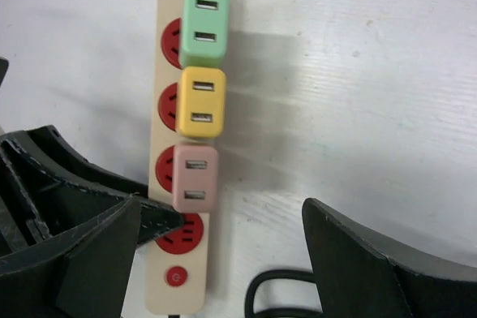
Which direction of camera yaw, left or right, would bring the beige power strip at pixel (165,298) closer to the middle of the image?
left
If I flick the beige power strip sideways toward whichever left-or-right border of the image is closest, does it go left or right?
left
